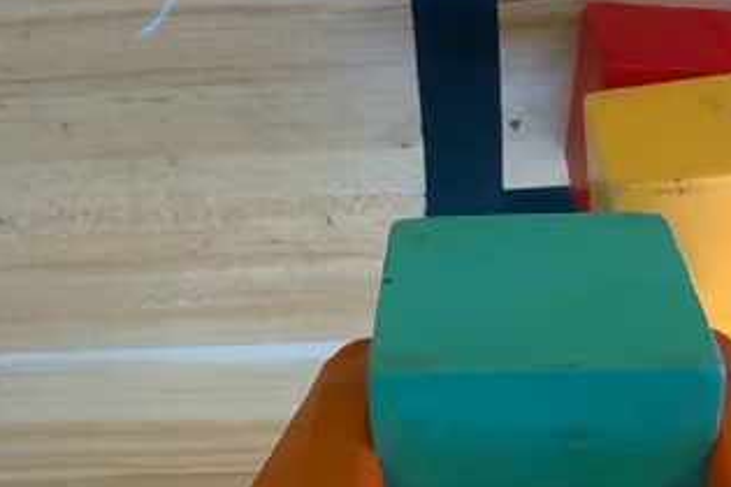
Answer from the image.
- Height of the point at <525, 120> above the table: 0.0 centimetres.
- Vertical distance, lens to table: 21.3 centimetres.
